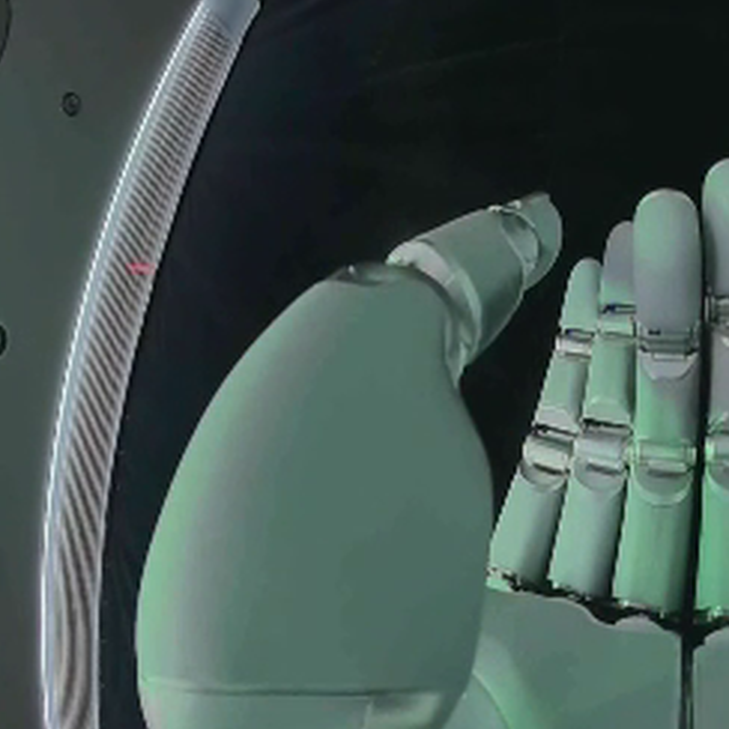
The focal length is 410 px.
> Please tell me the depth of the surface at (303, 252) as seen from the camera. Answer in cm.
It's roughly 103 cm from the lens.
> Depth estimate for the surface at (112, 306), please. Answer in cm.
Close to 138 cm.
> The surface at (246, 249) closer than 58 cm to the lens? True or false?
false
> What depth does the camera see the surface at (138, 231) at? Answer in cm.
I'd estimate 140 cm.
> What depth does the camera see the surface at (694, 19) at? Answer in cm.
54 cm, roughly.
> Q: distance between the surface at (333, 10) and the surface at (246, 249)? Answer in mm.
Just about 716 mm.
